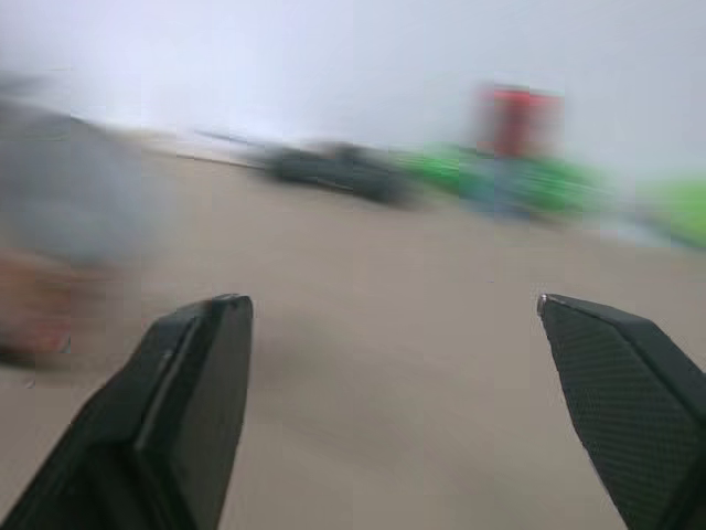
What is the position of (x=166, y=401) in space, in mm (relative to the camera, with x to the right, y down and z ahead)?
(-25, 18, 58)

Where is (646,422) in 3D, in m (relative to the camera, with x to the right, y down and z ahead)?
(0.045, 0.024, 0.065)

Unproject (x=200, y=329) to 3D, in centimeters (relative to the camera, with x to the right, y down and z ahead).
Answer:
(-2.5, 1.0, 7.0)

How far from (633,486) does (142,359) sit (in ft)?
0.257

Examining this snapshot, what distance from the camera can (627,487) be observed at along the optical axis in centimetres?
7.0

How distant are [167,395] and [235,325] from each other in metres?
0.026

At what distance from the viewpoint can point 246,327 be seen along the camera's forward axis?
3.66 inches

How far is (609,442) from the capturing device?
0.074 m

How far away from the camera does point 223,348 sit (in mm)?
75

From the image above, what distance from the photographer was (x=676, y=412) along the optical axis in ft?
0.196

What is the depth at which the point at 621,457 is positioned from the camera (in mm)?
71

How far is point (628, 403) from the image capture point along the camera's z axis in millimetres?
70

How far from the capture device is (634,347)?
69 mm

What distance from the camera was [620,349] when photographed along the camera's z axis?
71 millimetres
